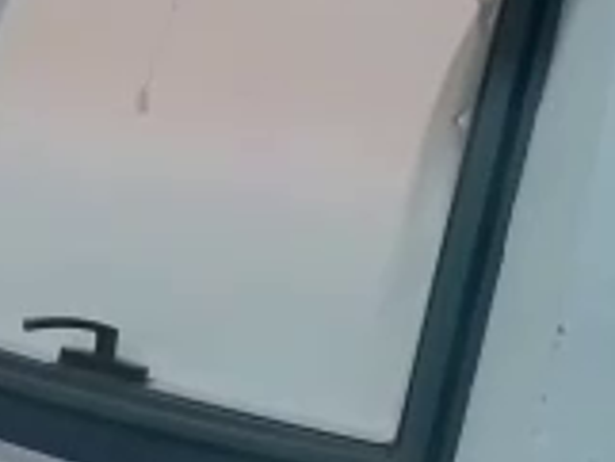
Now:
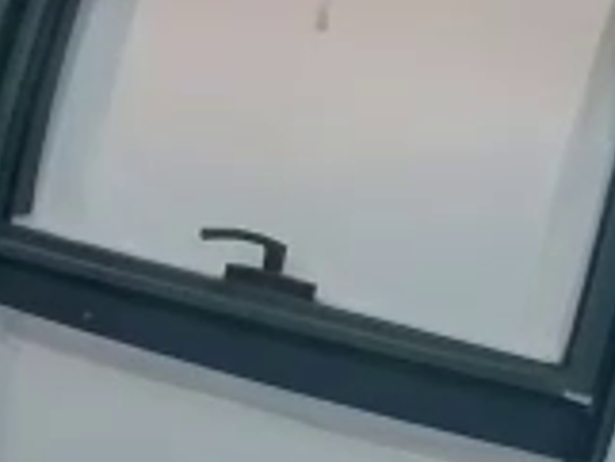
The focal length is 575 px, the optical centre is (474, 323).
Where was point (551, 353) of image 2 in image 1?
[385, 432]
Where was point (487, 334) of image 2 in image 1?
[321, 415]
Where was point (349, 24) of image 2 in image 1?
[179, 102]
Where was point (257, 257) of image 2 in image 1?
[90, 343]
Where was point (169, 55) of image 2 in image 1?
[10, 134]
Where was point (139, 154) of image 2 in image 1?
out of view
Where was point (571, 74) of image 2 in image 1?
[400, 146]
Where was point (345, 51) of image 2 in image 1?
[175, 129]
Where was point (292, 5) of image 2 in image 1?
[125, 83]
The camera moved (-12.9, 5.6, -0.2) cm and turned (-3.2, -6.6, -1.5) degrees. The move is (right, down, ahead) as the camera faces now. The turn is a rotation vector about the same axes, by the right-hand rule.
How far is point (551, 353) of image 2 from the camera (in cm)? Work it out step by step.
In image 1: (385, 432)
Lens distortion: small
Without the rotation = (385, 432) rotated by (3.2, 6.6, 1.5) degrees = (450, 397)
Disparity in x = 450 - 551 = -101 px
Pixels from centre = 450 - 474 = -24 px
Depth = (focal length * move right - pixels from centre * move ahead) / disparity = (575 * (-12.9) - (-24) * (-0.2)) / (-101) = (-7417.5 - 4.8) / (-101) = -7422.3 / (-101) = 73.5 cm
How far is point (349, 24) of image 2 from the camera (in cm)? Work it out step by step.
In image 1: (179, 102)
Lens distortion: too large to triangulate
Depth by eye: about 68.5 cm
